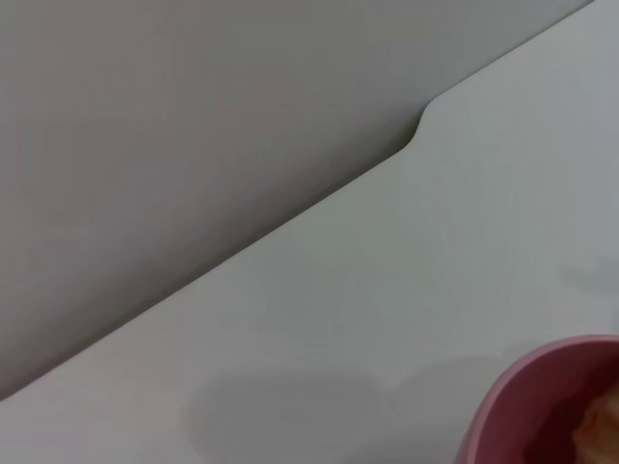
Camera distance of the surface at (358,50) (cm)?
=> Around 36.8 cm
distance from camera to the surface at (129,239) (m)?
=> Around 0.346 m
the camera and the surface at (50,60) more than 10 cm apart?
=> Yes
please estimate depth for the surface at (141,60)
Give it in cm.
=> Around 27.3 cm
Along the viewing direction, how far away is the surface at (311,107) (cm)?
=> Around 37.5 cm
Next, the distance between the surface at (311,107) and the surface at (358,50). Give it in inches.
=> Around 1.8 in
